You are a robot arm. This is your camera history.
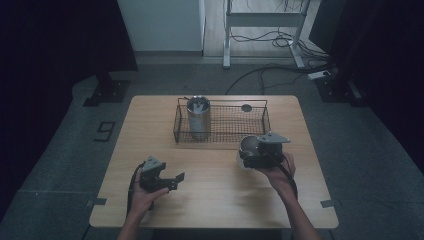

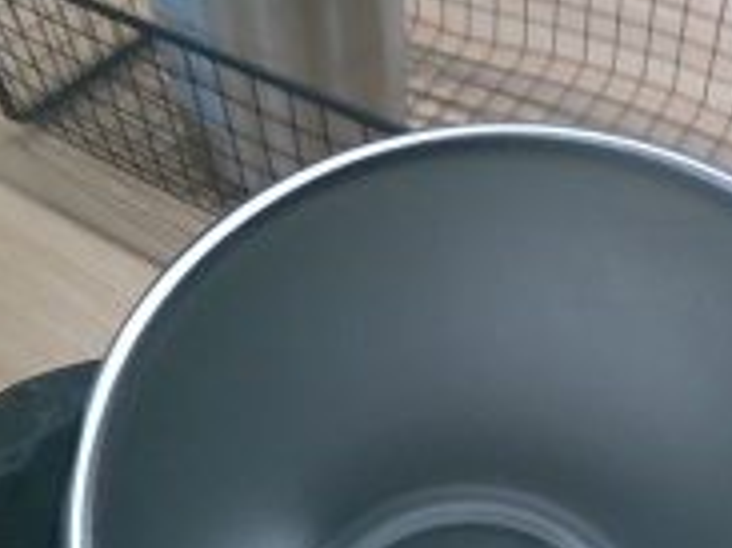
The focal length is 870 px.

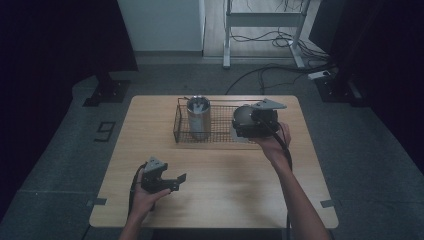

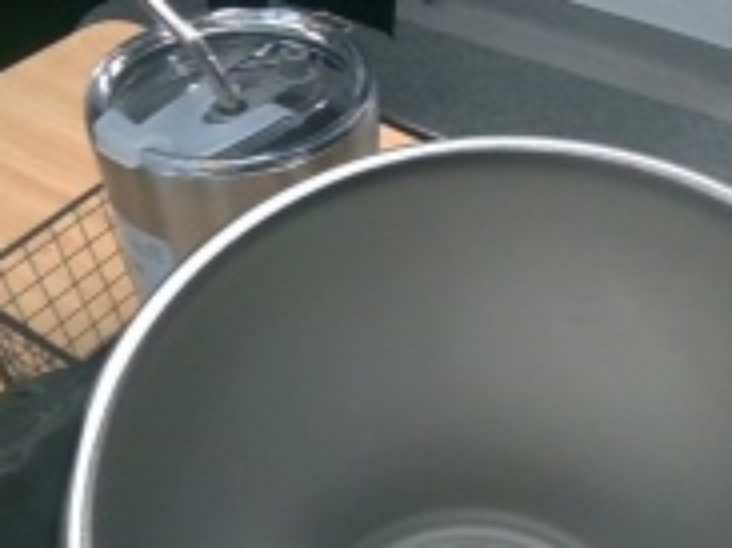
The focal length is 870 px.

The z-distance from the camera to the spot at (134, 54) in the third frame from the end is 399 mm.
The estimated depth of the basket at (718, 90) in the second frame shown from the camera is 365 mm.
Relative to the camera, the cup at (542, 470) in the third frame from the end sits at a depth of 112 mm.
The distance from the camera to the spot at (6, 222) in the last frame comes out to 497 mm.
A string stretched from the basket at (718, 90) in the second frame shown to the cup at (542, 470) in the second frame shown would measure 302 mm.
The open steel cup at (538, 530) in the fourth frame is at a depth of 115 mm.
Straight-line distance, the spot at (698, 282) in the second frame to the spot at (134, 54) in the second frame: 348 mm.
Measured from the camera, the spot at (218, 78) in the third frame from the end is 286 mm away.
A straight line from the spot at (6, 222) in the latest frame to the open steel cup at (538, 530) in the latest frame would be 445 mm long.
